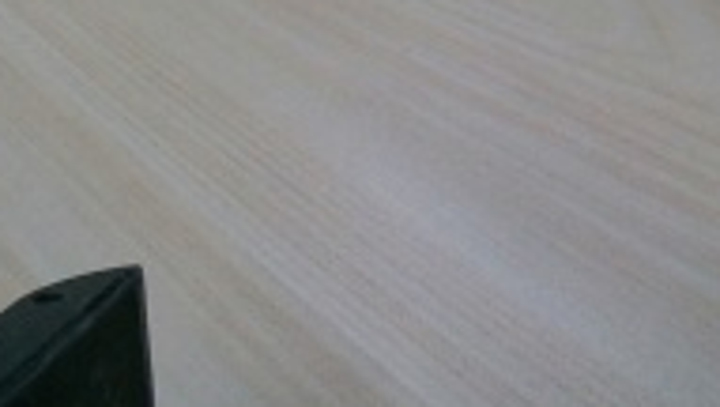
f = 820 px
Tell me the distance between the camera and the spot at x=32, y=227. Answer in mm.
182 mm

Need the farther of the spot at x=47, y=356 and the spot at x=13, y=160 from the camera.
the spot at x=13, y=160

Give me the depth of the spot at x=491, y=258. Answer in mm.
156 mm

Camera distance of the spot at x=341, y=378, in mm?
148 mm

